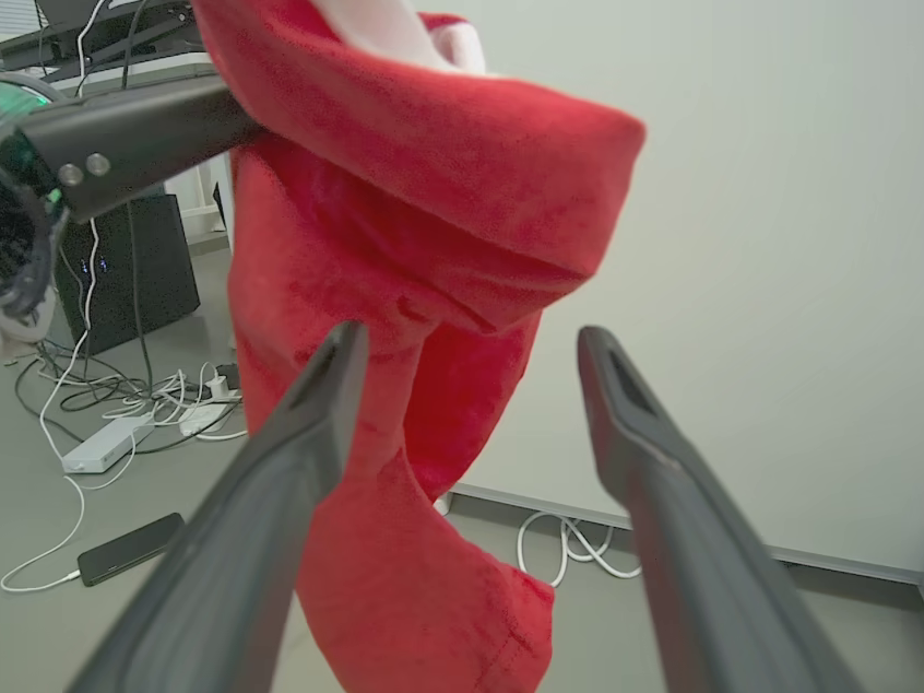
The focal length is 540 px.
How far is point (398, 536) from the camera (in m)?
0.166
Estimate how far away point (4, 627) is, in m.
0.738
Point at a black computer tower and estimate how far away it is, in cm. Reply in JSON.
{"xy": [165, 271], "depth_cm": 206.0}
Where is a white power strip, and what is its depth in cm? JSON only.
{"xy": [104, 445], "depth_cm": 114.9}
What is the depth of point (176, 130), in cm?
12.4
